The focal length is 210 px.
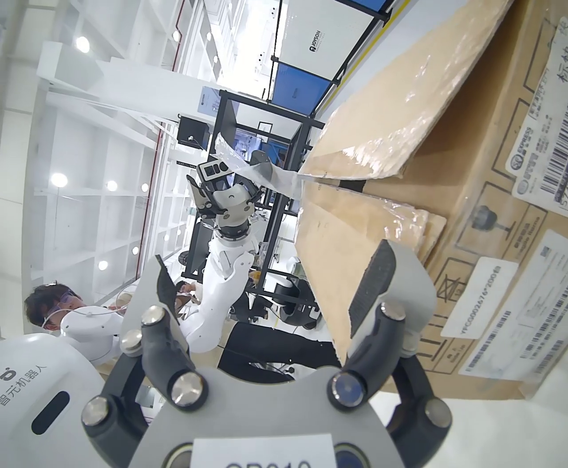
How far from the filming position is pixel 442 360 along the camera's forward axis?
125 millimetres

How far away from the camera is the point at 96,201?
4125mm

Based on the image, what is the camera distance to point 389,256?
0.274 feet

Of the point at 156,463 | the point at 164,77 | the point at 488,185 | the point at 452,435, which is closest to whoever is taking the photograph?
the point at 156,463

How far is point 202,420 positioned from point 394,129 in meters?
0.16

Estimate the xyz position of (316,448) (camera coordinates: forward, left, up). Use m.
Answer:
(0.048, -0.010, -0.052)

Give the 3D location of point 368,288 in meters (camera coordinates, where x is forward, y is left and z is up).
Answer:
(0.086, -0.038, -0.024)

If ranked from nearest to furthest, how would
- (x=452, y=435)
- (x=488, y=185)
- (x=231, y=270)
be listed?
1. (x=488, y=185)
2. (x=452, y=435)
3. (x=231, y=270)

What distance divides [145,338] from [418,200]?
15.2 cm

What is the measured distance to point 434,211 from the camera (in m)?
0.11

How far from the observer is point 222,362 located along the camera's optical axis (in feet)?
2.66

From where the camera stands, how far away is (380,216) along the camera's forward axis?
0.14m

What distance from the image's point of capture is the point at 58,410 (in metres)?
0.29

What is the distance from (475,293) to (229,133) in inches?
42.57

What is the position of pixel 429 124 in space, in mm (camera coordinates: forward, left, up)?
(98, -75, 52)

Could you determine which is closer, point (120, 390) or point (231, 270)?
point (120, 390)

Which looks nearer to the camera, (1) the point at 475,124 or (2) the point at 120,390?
(2) the point at 120,390

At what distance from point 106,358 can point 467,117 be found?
30.13 inches

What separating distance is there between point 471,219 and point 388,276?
2.48 inches

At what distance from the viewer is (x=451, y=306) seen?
11.3 centimetres

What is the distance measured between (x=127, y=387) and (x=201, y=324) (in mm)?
513

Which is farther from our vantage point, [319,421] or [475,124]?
[475,124]

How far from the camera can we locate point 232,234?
40.8cm
